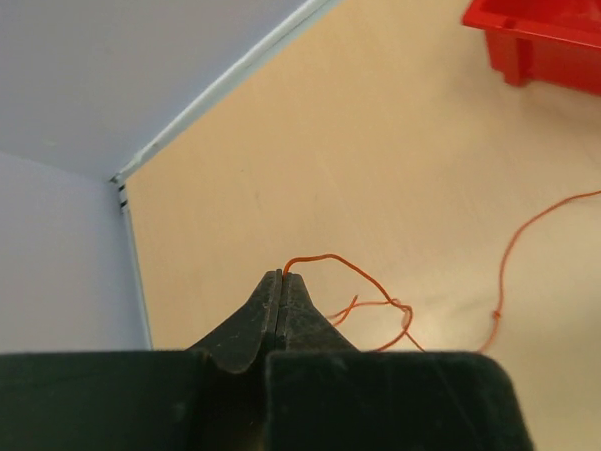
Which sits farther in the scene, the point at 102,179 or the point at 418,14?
the point at 102,179

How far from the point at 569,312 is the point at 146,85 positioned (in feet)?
1.715

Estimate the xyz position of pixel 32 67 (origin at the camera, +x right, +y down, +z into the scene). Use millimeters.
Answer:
(-304, -179, 443)

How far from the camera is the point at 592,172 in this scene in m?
0.290

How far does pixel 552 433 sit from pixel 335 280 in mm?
205

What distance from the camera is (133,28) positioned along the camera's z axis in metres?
0.441

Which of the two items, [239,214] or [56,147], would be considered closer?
[239,214]

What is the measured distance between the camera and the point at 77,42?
17.10 inches

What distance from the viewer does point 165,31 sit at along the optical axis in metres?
0.456

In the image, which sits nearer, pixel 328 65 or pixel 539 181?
pixel 539 181

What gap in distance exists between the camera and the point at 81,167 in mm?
607

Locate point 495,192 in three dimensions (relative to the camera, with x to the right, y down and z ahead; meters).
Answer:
(0.161, -0.027, 0.323)

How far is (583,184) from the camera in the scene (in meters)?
0.291

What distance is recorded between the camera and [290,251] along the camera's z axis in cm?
41.8

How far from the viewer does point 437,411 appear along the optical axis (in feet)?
0.102

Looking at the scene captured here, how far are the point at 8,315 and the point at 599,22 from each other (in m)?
0.636

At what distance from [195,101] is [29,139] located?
0.229 m

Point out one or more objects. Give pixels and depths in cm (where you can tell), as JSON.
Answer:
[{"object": "table", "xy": [377, 141], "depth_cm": 38.9}, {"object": "red-orange wire", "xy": [327, 257]}]
